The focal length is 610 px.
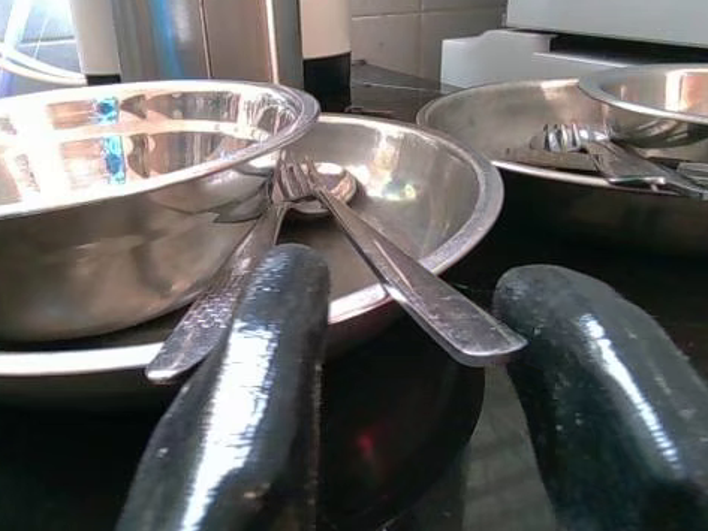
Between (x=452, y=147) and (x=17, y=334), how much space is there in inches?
6.17

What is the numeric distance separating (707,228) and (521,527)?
0.13 metres

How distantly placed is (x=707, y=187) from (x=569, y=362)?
13.8 cm

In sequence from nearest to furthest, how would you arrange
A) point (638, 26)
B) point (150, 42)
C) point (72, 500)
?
point (72, 500) → point (150, 42) → point (638, 26)

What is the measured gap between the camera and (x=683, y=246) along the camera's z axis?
0.679ft

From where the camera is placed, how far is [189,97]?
0.23 meters

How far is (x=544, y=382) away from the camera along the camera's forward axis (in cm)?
7.8

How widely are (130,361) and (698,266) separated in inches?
7.55

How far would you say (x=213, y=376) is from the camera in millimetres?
63

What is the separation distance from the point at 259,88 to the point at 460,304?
15.5 centimetres

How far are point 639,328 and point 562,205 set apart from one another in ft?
0.49

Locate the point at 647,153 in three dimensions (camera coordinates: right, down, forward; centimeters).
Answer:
(11.4, -4.4, 23.8)

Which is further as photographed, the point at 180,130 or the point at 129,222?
the point at 180,130

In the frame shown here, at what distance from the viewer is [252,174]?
0.524ft

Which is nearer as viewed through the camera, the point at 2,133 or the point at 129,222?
the point at 129,222

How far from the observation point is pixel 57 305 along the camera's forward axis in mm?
153

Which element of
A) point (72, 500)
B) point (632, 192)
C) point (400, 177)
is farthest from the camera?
point (400, 177)

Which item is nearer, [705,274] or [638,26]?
[705,274]

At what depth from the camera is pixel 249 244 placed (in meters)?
0.17

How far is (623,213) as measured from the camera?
0.664 ft

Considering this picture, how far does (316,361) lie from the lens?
7.0cm

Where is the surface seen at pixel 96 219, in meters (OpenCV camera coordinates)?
(-0.058, -0.010, 0.134)

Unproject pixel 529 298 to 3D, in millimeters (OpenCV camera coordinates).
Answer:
(25, 5, 86)
